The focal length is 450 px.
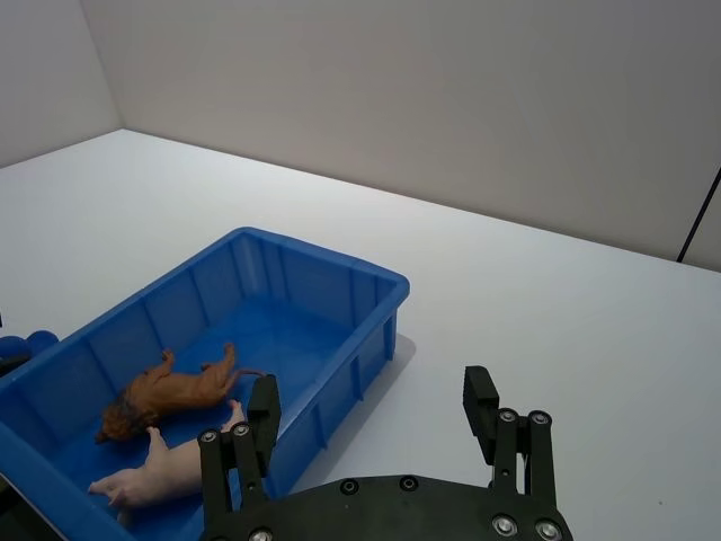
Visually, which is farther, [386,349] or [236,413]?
[386,349]

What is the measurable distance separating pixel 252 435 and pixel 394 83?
477 millimetres

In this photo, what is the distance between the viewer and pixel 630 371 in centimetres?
34.9

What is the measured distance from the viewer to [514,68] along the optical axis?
0.450 meters

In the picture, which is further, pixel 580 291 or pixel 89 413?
pixel 580 291

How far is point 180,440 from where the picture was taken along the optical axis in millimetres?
310

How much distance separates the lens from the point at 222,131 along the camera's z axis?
2.376ft

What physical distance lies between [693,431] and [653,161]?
0.838 ft

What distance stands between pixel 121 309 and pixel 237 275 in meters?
0.112

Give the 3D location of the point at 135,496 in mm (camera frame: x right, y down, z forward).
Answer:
(-131, 132, 257)

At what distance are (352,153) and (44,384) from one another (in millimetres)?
450

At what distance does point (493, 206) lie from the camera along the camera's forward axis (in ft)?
1.787

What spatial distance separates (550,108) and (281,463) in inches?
16.41

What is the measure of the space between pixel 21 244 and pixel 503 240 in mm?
579

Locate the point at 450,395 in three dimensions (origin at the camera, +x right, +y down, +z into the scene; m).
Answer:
(0.070, 0.095, 0.339)

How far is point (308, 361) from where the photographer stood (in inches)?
14.55

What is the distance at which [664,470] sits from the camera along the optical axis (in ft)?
0.936

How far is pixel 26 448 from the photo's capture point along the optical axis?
23.3 centimetres

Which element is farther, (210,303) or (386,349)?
(210,303)

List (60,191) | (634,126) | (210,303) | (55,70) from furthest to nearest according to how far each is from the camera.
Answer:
(55,70)
(60,191)
(634,126)
(210,303)

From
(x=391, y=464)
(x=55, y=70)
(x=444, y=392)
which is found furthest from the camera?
(x=55, y=70)

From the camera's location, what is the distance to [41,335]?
367 mm

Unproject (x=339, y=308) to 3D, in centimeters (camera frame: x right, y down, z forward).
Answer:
(-1.7, 3.2, 38.8)
